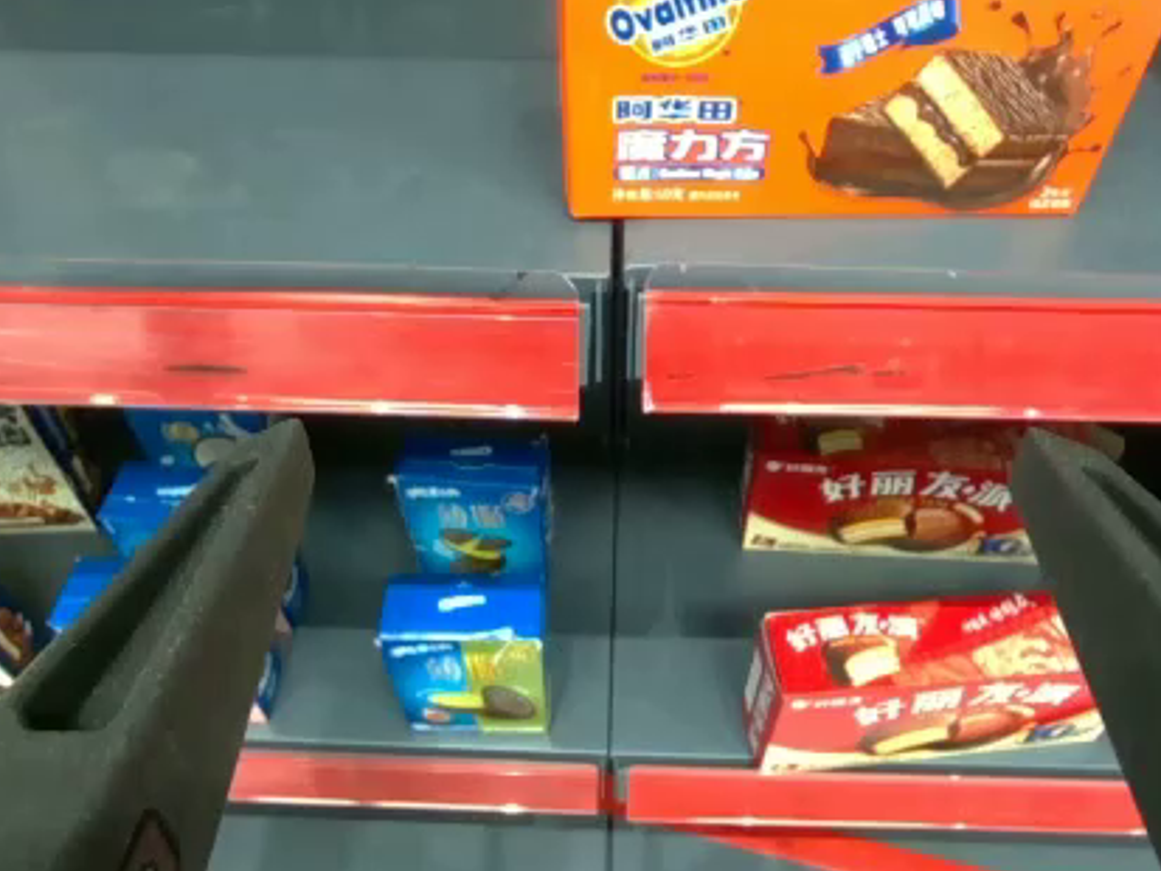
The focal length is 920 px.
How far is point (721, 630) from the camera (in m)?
0.67
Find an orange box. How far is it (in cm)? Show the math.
Pixel: (771, 94)
Opposite edges: (563, 96), (1131, 96)
Span in the image = 1131 − 563 = 568 px
True span ≈ 17.2 cm
Distance from the camera = focal length × true span / span in the image = 920 × 17.2 / 568 = 27.9 cm
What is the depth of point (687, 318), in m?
0.30
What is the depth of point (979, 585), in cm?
68.3
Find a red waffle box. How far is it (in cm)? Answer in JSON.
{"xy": [892, 681], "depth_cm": 53.6}
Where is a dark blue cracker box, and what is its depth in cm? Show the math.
Pixel: (473, 484)
Opposite edges: (400, 508), (549, 508)
Span in the image = 549 − 400 = 149 px
True span ≈ 9.7 cm
Distance from the camera = focal length × true span / span in the image = 920 × 9.7 / 149 = 59.9 cm
